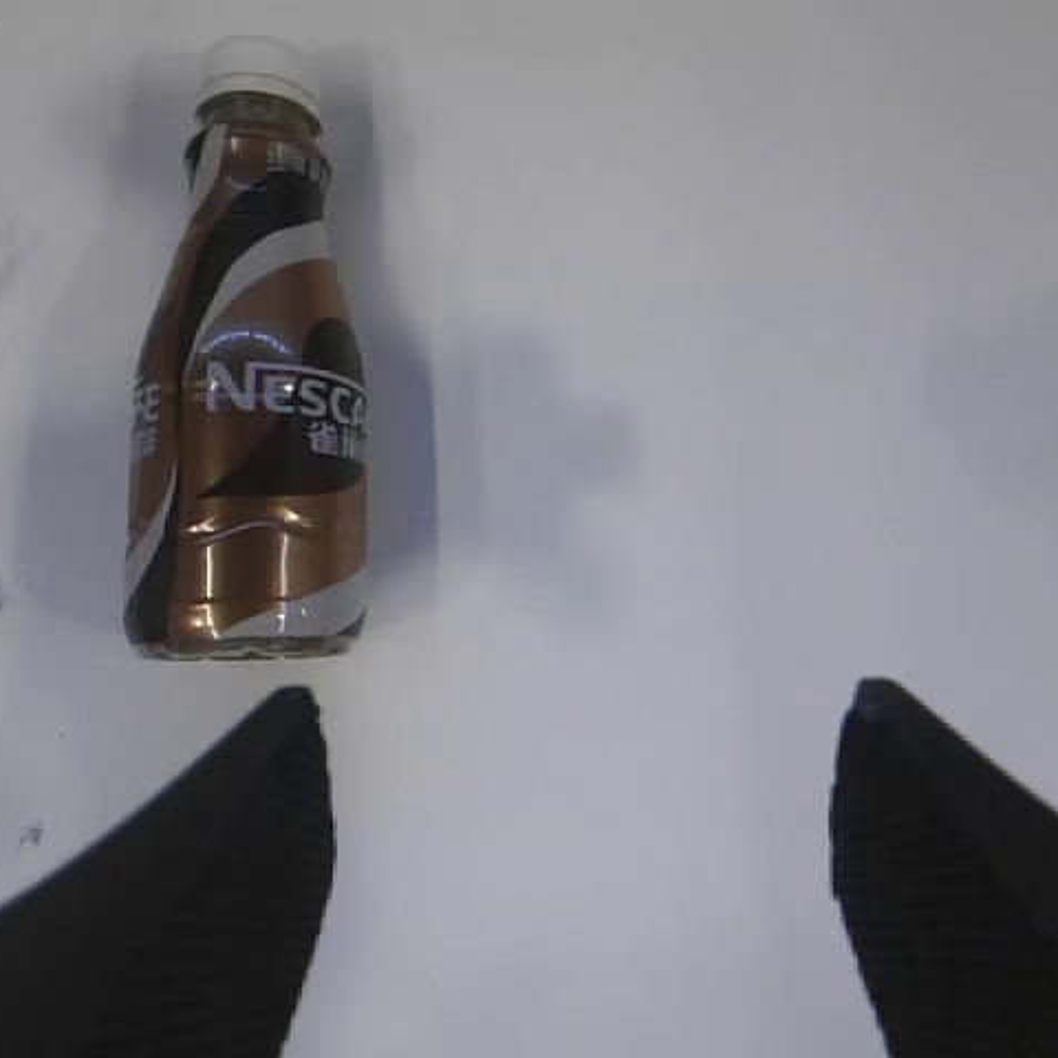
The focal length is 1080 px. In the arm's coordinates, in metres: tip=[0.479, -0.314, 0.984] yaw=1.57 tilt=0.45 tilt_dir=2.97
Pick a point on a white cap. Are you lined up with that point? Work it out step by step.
White cap: at (239, 65)
Going straight down, the gripper lands at: (510, 586)
Offset right in the image: about -0.072 m
Offset up in the image: about 0.141 m
Image right, in the arm's axes = (cos(yaw), sin(yaw)) = (cos(1.57), sin(1.57)) = (0.001, 1.000)
Image up, in the arm's axes = (-sin(yaw), cos(yaw)) = (-1.000, 0.001)
Move = offset right * image right + offset up * image up = -0.072 * (0.001, 1.000) + 0.141 * (-1.000, 0.001) = (-0.141, -0.072) m
Goal = tip + move = (0.479, -0.314) + (-0.141, -0.072) = (0.338, -0.386) m
Length of the move = sqrt((-0.141)^2 + (-0.072)^2) = 0.158 m
Lined up (within 0.02 m)? 0.158 >= 0.02, so no
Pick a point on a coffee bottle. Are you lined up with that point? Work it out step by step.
Coffee bottle: at (247, 483)
Going straight down, the gripper lands at: (510, 586)
Offset right in the image: about -0.063 m
Offset up in the image: about 0.029 m
Image right, in the arm's axes = (cos(yaw), sin(yaw)) = (cos(1.57), sin(1.57)) = (0.001, 1.000)
Image up, in the arm's axes = (-sin(yaw), cos(yaw)) = (-1.000, 0.001)
Move = offset right * image right + offset up * image up = -0.063 * (0.001, 1.000) + 0.029 * (-1.000, 0.001) = (-0.029, -0.063) m
Goal = tip + move = (0.479, -0.314) + (-0.029, -0.063) = (0.450, -0.377) m
Length of the move = sqrt((-0.029)^2 + (-0.063)^2) = 0.069 m
Lined up (within 0.02 m)? 0.069 >= 0.02, so no
